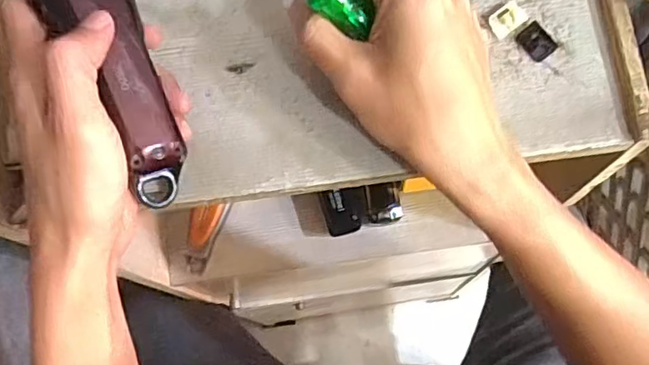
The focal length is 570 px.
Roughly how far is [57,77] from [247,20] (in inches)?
5.39

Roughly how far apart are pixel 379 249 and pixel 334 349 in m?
0.637

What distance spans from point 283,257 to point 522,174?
37.9 cm

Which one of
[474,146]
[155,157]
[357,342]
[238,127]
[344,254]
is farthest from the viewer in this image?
[357,342]

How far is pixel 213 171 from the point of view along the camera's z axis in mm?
355

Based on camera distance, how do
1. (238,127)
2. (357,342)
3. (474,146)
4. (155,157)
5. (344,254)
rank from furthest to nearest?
(357,342) > (344,254) > (238,127) > (155,157) > (474,146)

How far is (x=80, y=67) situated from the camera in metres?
0.281

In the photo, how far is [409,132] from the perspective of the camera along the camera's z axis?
291mm

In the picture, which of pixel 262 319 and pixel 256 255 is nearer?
pixel 256 255

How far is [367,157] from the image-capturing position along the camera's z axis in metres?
0.345

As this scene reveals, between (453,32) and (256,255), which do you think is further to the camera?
(256,255)

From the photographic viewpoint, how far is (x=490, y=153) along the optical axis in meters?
0.289

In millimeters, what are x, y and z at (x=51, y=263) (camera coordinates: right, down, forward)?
(-136, 42, 297)

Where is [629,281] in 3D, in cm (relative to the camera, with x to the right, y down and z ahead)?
(17.5, 5.7, 31.3)

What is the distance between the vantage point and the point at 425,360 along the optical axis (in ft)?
3.753

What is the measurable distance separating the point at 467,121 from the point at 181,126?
0.159m

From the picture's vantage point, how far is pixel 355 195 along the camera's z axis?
23.60 inches

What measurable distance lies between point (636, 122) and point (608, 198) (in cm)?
77.6

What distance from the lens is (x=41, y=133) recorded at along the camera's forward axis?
0.285 m

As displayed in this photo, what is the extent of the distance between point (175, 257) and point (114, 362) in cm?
29.4

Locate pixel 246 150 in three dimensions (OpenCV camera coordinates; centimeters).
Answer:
(-4.6, -1.9, 35.6)

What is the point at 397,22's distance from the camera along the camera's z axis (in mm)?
285

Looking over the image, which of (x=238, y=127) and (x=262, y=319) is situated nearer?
(x=238, y=127)
